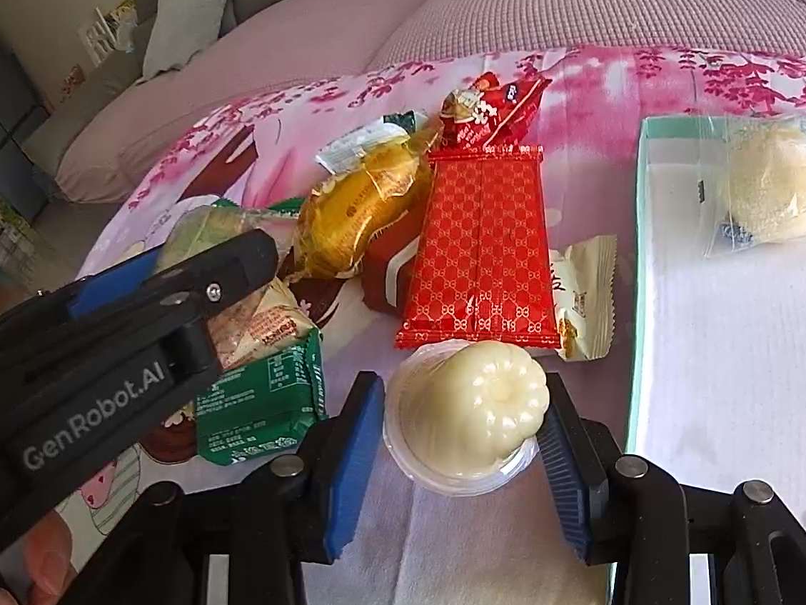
How long is the yellow cake packet @ [360, 214]?
approx. 115 mm
Find the distance between the pale jelly cup and the camera.
approx. 94 mm
distance from camera to the white tray?
approx. 134 mm
What's the camera depth reading for the wrapped pale bun?
approx. 146 mm
Estimate the distance between the camera and the long red packet @ [482, 250].
approx. 181 mm
